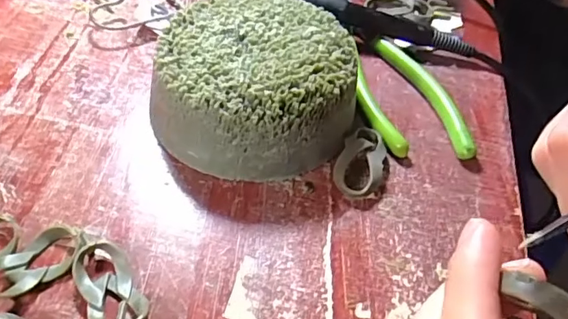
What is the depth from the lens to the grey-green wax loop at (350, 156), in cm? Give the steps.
Opposite edges: (360, 127), (360, 199)
Actual span parallel to the image plane: about 3.7 cm
Apparent span = 199 - 127 = 72 px
Focal length: about 500 px
Distance = focal length * actual span / apparent span = 500 * 3.7 / 72 = 25.7 cm
